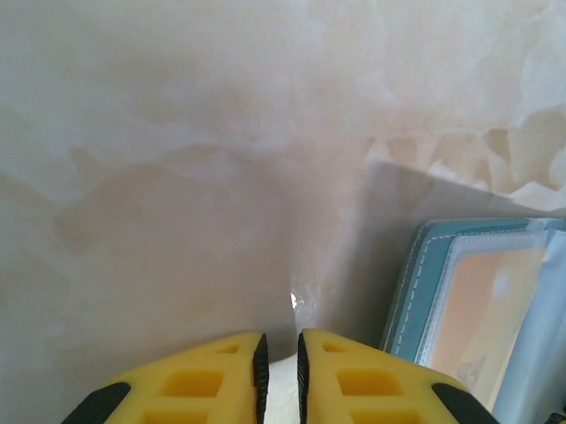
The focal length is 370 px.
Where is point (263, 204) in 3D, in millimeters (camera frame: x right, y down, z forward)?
(-4, -2, 81)

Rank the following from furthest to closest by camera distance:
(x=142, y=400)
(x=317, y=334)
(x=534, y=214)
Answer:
1. (x=534, y=214)
2. (x=317, y=334)
3. (x=142, y=400)

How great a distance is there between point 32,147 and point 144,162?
0.059ft

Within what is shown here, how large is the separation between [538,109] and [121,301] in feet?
0.42

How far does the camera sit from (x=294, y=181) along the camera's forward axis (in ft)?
0.27

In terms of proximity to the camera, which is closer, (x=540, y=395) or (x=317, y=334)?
(x=317, y=334)

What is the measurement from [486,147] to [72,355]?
118 millimetres

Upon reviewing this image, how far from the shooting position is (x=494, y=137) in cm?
10.7

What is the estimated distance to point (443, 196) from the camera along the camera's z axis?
10.5 cm

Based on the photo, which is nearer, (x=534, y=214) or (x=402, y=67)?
(x=402, y=67)

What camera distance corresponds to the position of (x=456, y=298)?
0.10 meters

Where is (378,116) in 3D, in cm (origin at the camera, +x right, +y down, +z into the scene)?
(2.3, -2.3, 8.8)

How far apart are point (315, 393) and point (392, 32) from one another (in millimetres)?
78

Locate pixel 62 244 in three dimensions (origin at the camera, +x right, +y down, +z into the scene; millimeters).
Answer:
(-41, 6, 66)

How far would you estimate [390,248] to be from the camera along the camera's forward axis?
101 millimetres

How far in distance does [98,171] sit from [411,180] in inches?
2.97

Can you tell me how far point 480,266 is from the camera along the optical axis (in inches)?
3.89

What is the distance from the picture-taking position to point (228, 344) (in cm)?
8.0

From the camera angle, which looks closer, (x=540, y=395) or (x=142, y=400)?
(x=142, y=400)

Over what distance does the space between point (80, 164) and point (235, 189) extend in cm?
3.0

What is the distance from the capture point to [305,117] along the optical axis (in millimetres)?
80

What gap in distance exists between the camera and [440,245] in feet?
0.29

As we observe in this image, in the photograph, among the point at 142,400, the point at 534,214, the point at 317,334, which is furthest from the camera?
the point at 534,214
